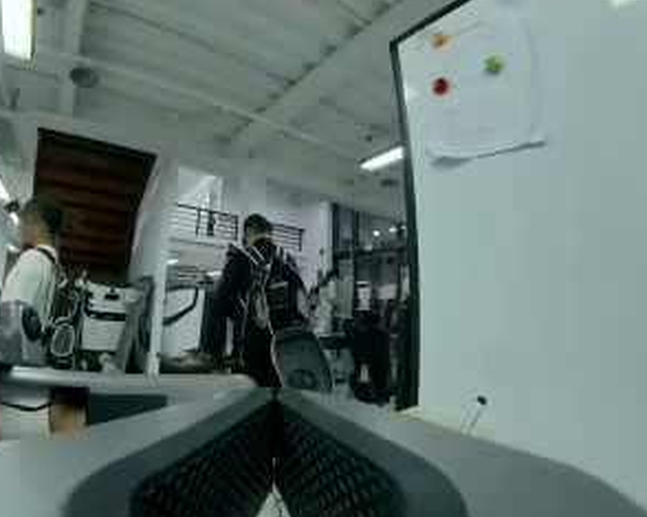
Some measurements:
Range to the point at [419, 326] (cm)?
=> 52 cm.
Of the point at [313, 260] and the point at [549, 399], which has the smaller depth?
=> The point at [549, 399].
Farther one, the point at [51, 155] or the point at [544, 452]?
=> The point at [51, 155].
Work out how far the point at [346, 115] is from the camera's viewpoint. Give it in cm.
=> 270 cm.
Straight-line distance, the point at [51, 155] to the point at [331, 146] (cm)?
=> 273 cm.
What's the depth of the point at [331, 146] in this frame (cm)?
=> 295 cm.
